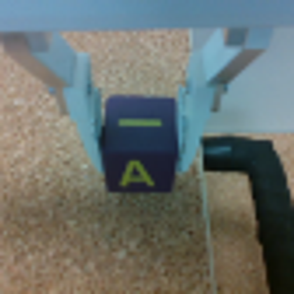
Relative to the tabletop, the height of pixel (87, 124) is sixty-five millimetres.
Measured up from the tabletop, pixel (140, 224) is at zero millimetres.
